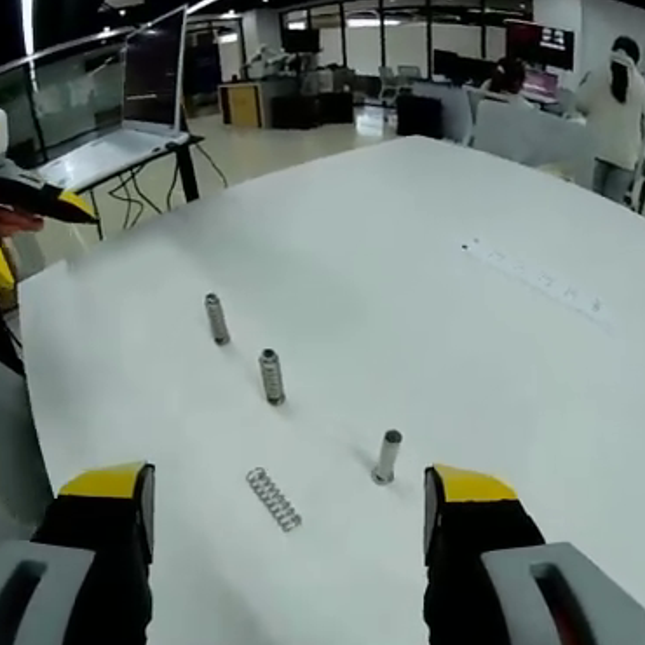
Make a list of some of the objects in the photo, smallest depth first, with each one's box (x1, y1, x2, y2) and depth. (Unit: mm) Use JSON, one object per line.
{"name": "small metal cylinder", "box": [371, 429, 401, 485], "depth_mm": 238}
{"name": "metal spring", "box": [246, 467, 302, 532], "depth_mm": 248}
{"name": "small metal cylinder", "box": [260, 349, 286, 406], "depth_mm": 281}
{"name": "small metal cylinder", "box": [204, 293, 230, 345], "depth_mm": 353}
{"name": "white paper strip", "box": [462, 239, 610, 326], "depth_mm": 410}
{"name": "black monitor", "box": [122, 7, 187, 132], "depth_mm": 561}
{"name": "white desk", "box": [37, 129, 190, 192], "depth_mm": 581}
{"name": "black monitor", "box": [432, 49, 493, 85], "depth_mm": 3958}
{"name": "black monitor", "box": [281, 30, 321, 54], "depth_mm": 4038}
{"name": "gray mesh chair", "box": [378, 66, 408, 105], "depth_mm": 4622}

